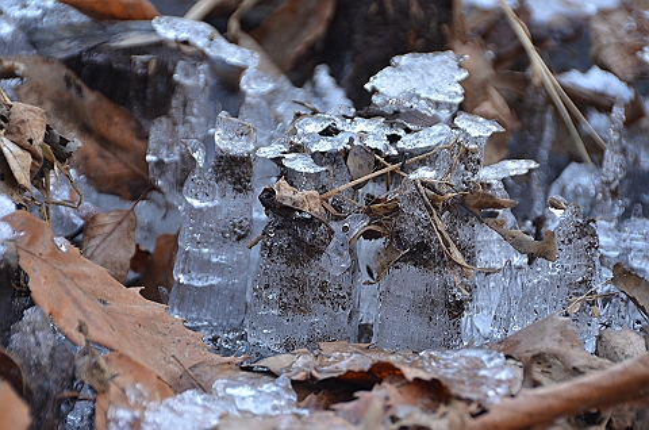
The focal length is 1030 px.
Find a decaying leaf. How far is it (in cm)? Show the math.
Pixel: (387, 367)
Edge pixels: (260, 361), (514, 383)
Span in the image = √((514 − 260)² + (383 − 361)²) = 255 px
Actual span ≈ 6.1 cm
Distance = focal length × actual span / span in the image = 1030 × 6.1 / 255 = 24.6 cm
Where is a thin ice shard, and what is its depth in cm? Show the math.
Pixel: (215, 230)
Edge pixels: (204, 322), (229, 116)
Span in the image = √((229 − 204)² + (322 − 116)²) = 208 px
Actual span ≈ 6.5 cm
Distance = focal length × actual span / span in the image = 1030 × 6.5 / 208 = 32.2 cm
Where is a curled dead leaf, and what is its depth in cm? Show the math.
Pixel: (103, 303)
Edge pixels: (3, 219), (238, 360)
Span in the image = √((238 − 3)² + (360 − 219)²) = 274 px
Actual span ≈ 6.8 cm
Distance = focal length × actual span / span in the image = 1030 × 6.8 / 274 = 25.6 cm
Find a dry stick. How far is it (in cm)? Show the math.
Pixel: (383, 172)
Edge pixels: (321, 198), (456, 141)
Span in the image = √((456 − 321)² + (198 − 141)²) = 147 px
Actual span ≈ 4.2 cm
Distance = focal length × actual span / span in the image = 1030 × 4.2 / 147 = 29.4 cm
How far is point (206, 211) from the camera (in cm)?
32.3
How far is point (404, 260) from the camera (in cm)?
29.1
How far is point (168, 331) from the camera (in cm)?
26.5
